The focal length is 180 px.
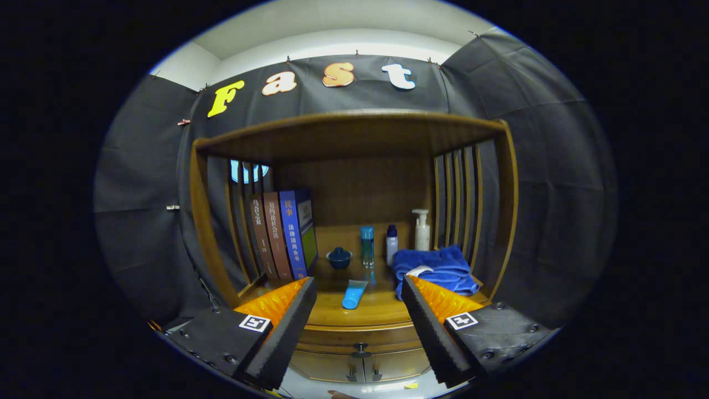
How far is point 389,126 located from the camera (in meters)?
0.25

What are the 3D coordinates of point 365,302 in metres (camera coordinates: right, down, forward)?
(0.016, 0.226, 0.327)

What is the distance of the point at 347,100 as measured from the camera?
839mm

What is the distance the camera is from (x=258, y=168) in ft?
1.48

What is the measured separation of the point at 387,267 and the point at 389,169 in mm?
341

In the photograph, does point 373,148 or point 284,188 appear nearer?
point 373,148

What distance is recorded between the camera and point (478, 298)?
0.866 feet

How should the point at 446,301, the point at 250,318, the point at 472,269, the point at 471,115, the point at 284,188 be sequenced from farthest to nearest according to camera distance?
the point at 471,115, the point at 284,188, the point at 472,269, the point at 446,301, the point at 250,318

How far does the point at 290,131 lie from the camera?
0.23m

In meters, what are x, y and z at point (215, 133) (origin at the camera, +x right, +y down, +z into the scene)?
(-0.888, -0.523, 0.770)

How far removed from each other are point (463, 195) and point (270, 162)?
20.97 inches

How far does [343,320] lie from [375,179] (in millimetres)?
453

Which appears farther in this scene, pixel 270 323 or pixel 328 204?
pixel 328 204

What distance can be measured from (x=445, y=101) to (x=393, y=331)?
1.29 m

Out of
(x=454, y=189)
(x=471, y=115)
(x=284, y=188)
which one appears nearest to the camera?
(x=454, y=189)

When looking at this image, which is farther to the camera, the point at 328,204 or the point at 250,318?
the point at 328,204

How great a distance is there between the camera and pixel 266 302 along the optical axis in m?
0.09

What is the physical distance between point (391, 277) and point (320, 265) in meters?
0.22

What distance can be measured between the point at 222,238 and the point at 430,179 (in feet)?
3.85

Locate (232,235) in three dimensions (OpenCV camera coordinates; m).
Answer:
(-0.279, 0.073, 0.329)

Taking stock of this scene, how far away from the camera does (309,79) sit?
809 millimetres

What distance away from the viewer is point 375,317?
27.3 centimetres

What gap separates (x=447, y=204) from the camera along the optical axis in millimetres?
460
